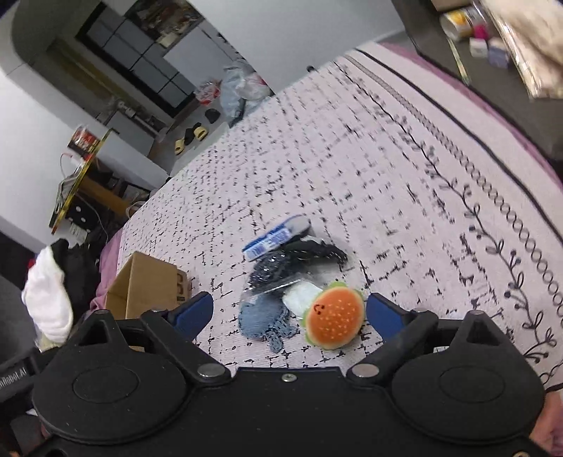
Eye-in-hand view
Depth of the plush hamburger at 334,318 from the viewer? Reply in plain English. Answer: Judging by eye, the plush hamburger at 334,318 is 21.1 centimetres from the camera.
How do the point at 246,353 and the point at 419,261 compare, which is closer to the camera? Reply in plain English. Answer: The nearer to the camera, of the point at 246,353 and the point at 419,261, is the point at 419,261.
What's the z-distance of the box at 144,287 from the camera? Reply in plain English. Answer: In camera coordinates, the box at 144,287 has a depth of 31.0 centimetres.
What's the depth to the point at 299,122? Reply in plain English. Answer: Judging by eye, the point at 299,122 is 43.6 centimetres from the camera.
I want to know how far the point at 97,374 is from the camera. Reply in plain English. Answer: The camera sees the point at 97,374 at a depth of 4.4 centimetres.
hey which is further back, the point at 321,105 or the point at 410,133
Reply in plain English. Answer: Checking the point at 321,105 against the point at 410,133, the farther from the camera turns out to be the point at 321,105.
